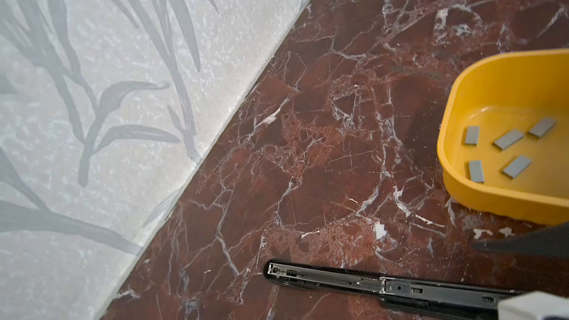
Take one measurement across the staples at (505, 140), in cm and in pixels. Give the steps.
Actual size ≈ 3.1 cm
Edges: (497, 147), (520, 131)
Size in the image = √((520 − 497)² + (147 − 131)²) = 28 px
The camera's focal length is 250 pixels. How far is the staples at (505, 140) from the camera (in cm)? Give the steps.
Distance = focal length × actual size / size in the image = 250 × 3.1 / 28 = 27.7 cm
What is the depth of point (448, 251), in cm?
26.8
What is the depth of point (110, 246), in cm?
44.7
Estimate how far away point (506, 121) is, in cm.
30.1
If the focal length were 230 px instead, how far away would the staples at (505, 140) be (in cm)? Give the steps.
Distance = focal length × actual size / size in the image = 230 × 3.1 / 28 = 25.5 cm
